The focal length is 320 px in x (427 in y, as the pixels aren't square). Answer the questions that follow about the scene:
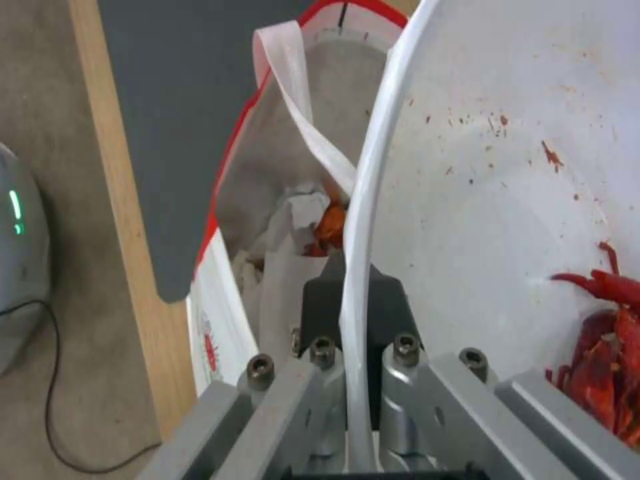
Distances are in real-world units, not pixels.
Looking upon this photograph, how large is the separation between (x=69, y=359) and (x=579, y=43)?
1.297 metres

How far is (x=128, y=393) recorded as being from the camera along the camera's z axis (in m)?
1.058

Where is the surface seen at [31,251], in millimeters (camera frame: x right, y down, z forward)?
(-771, 23, 850)

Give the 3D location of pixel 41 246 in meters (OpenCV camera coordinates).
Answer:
(-0.781, 0.013, 0.893)

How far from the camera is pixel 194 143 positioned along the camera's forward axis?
0.434m

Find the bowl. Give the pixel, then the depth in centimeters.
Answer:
(507, 166), 19.1 centimeters

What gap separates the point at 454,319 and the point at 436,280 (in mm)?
20

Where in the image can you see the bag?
(267, 166)

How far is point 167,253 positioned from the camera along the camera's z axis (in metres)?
0.407

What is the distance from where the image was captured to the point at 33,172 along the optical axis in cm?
103.1

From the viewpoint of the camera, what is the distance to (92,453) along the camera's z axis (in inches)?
39.21

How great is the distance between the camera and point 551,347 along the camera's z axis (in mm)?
191

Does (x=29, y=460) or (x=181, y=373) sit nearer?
(x=181, y=373)

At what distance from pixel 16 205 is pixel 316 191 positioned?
2.978ft

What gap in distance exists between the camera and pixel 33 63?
1.068m

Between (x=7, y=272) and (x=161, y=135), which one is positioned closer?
(x=161, y=135)

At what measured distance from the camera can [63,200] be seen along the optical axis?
105.8 centimetres

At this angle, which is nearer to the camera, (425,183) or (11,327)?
(425,183)

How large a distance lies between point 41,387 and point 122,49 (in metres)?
0.957
